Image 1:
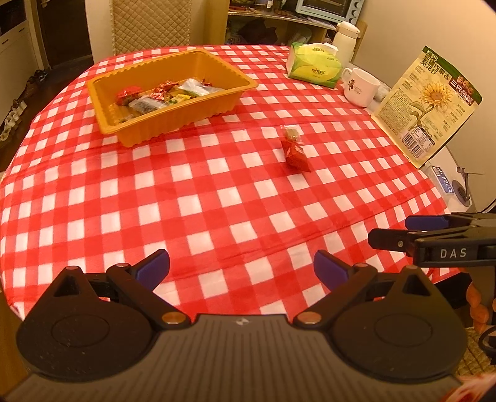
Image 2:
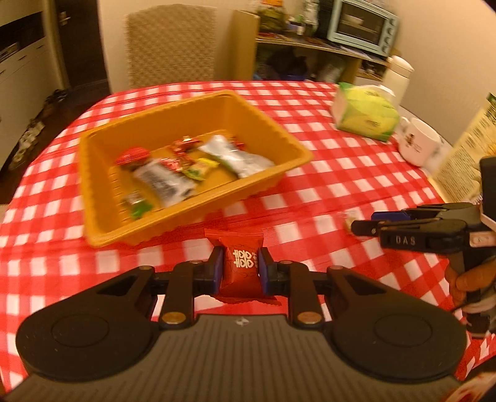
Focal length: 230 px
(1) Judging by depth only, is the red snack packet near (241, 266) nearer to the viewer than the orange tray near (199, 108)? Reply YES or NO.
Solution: YES
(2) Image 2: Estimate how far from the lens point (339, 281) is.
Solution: Somewhere near 8.0 centimeters.
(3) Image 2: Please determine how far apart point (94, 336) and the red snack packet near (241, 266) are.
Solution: Just about 9.0 centimeters.
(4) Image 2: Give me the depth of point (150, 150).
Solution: Depth: 35.3 centimeters.
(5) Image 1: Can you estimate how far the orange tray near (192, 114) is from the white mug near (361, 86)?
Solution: Looks like 41.6 centimeters.
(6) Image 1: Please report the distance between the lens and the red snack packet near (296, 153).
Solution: 33.7 centimeters.
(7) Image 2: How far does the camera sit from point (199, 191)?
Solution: Point (199, 191) sits about 30.7 centimeters away.
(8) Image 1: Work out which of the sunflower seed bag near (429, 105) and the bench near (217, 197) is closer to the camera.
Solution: The nearer one is the bench.
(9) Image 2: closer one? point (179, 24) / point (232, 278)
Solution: That's point (232, 278).
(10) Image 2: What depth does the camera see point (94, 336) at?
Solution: I'd say 4.5 centimeters.
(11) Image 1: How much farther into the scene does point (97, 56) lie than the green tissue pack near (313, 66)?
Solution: 53.3 centimeters.
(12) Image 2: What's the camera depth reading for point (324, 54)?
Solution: Roughly 114.8 centimeters.
